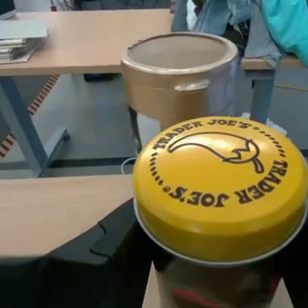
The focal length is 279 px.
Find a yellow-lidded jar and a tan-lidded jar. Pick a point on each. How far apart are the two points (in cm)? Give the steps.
Yellow-lidded jar: at (221, 183), depth ≈ 7.3 cm
Tan-lidded jar: at (179, 78), depth ≈ 12.5 cm
Gap in the image plane ≈ 4.3 cm
Depth gap = 12.5 - 7.3 = 5.2 cm
Straight-line distance = sqrt(gap in the image plane^2 + depth gap^2) = sqrt(4.3^2 + 5.2^2) = 6.7 cm
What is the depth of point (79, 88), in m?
2.409
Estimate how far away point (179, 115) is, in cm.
13.3
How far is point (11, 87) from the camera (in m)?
1.269
